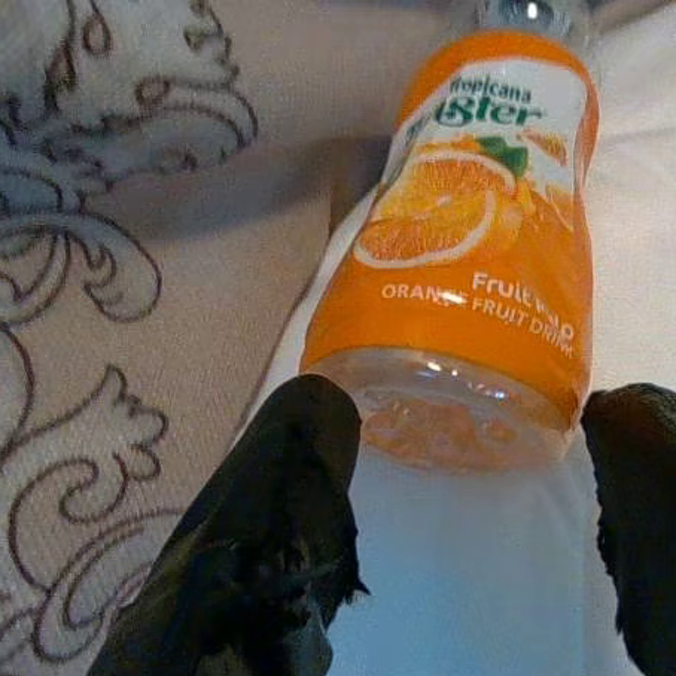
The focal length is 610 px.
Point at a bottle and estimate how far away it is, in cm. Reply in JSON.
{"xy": [450, 323], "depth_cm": 10.6}
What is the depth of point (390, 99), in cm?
18.3
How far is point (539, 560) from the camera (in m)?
0.14
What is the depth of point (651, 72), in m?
0.20
